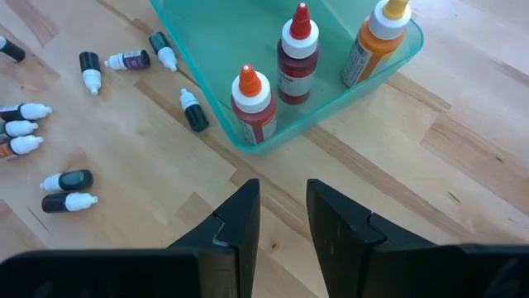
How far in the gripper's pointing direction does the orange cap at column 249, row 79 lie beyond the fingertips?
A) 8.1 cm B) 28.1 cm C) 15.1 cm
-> A)
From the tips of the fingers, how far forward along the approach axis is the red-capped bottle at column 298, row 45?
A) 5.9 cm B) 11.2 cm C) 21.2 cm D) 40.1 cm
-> B)
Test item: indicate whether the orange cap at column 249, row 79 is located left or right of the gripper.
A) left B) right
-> A)
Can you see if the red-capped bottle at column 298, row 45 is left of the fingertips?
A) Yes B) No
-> B)
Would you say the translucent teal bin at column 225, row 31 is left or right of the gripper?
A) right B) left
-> B)
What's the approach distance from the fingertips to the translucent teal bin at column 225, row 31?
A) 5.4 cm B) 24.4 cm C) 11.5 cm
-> B)
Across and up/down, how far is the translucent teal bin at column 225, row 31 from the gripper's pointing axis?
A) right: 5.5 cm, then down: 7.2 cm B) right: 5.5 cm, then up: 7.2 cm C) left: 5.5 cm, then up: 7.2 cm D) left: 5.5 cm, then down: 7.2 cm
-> C)
